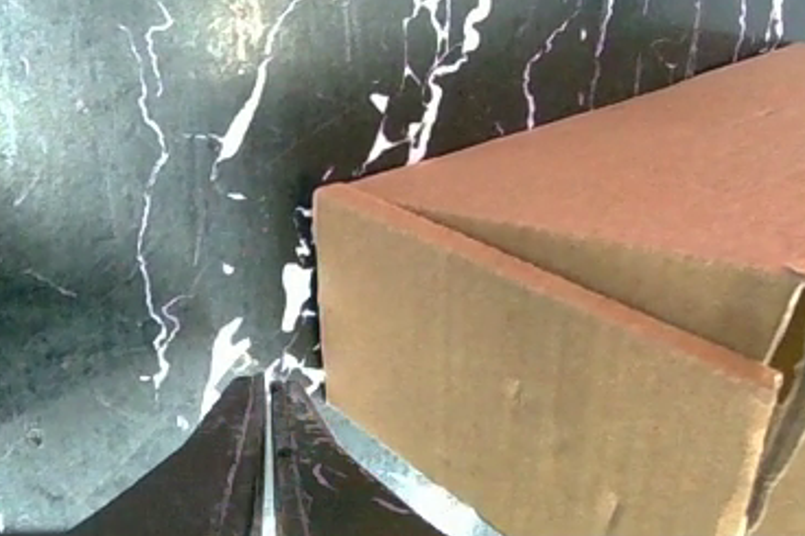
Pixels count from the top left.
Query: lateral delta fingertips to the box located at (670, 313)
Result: Right: 53mm.
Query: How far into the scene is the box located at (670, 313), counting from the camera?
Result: Roughly 110mm.
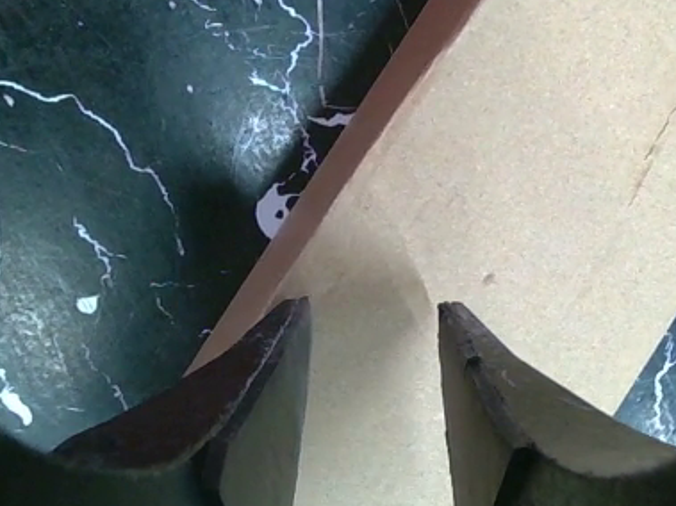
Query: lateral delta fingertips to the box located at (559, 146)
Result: Right: 43mm.
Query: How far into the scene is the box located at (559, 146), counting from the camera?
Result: Roughly 163mm.
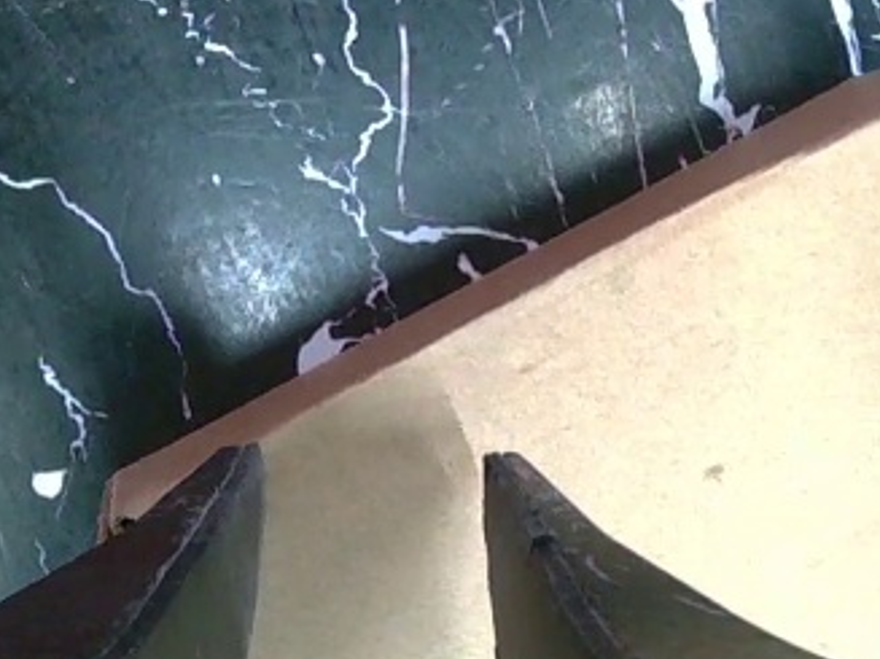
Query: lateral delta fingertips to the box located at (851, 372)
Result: Right: 81mm.
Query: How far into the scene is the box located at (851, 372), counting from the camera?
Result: Roughly 177mm.
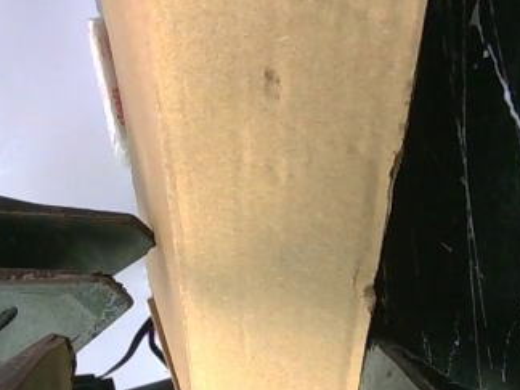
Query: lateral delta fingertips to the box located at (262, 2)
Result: Right: 8mm.
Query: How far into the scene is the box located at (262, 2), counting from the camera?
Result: Roughly 99mm.
